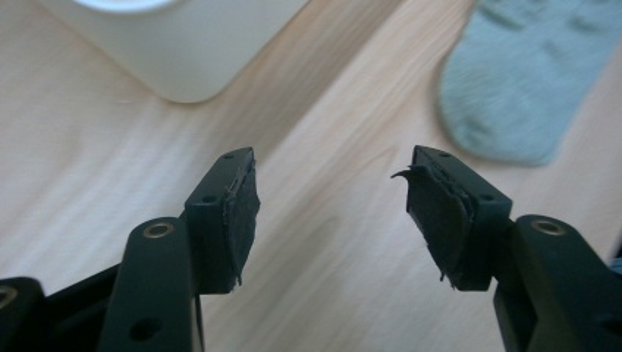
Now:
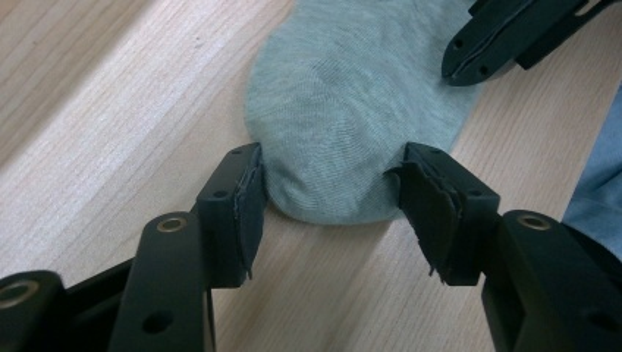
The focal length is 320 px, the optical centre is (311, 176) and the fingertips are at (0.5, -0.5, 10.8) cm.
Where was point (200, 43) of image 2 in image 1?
[407, 53]
